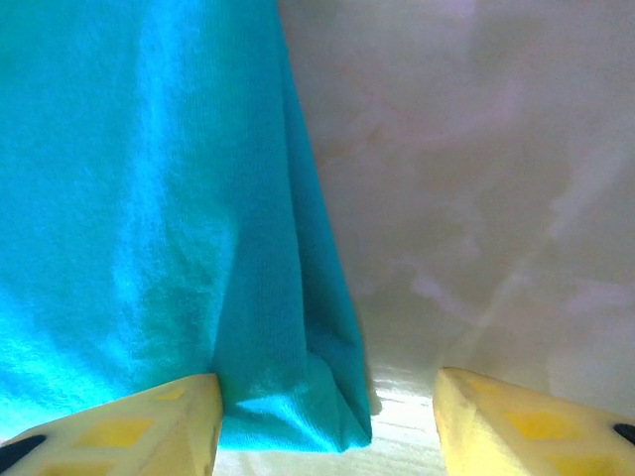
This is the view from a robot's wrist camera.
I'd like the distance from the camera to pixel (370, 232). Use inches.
3.8 inches.

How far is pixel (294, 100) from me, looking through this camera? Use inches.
3.6 inches.

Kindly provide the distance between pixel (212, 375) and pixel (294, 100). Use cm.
6.7 centimeters.

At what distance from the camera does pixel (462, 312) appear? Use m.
0.091 meters.

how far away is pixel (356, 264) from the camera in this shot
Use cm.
9.8 centimeters.

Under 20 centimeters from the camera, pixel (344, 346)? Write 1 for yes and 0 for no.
1

